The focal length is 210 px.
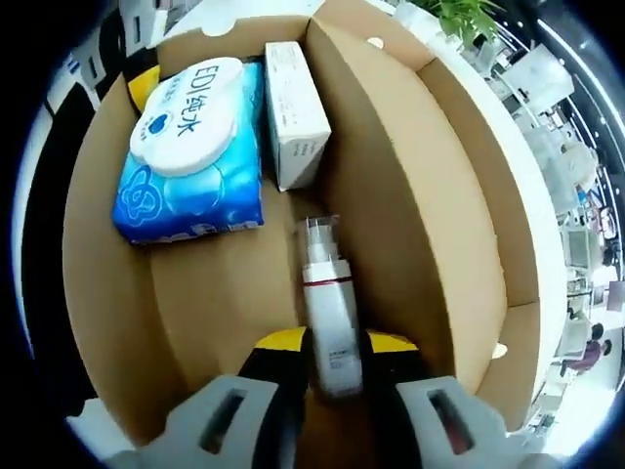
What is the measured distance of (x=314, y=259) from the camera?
0.121 meters

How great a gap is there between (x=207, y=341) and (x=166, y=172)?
0.113m

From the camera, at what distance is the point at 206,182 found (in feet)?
0.286

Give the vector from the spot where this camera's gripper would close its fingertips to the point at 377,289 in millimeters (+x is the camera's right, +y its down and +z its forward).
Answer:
(15, -28, -22)

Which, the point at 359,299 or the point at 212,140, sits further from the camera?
the point at 359,299

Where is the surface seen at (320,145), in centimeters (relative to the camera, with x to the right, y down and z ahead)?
(-0.3, -5.1, 10.3)

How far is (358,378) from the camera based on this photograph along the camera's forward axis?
0.338 feet

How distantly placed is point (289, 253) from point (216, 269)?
54 millimetres

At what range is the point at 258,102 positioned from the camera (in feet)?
0.387

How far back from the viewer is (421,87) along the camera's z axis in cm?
15.0

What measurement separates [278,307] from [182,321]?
0.075 meters

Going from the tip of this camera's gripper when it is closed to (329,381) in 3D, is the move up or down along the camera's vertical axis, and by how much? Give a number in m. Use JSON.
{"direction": "down", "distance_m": 0.030}

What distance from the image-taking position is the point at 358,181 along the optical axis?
10.0cm

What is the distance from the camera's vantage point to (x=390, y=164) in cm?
7.7

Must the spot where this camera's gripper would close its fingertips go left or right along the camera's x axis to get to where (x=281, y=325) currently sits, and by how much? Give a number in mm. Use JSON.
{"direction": "left", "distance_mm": 43}

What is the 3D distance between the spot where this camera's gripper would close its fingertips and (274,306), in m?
0.048

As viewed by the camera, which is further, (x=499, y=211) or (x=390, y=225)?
(x=499, y=211)

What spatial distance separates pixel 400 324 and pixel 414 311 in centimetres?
1.5

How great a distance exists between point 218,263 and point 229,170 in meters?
0.069

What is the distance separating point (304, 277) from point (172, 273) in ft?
0.325

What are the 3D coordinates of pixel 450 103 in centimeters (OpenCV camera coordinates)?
(13.2, -14.5, 15.5)

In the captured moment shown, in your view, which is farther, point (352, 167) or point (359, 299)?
point (359, 299)

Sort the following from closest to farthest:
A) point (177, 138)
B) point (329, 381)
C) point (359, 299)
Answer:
point (177, 138) < point (329, 381) < point (359, 299)

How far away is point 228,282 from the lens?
5.04 inches

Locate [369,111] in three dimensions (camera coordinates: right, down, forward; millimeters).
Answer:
(19, -58, 79)

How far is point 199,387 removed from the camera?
0.335 ft

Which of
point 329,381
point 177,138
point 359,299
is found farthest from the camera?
point 359,299
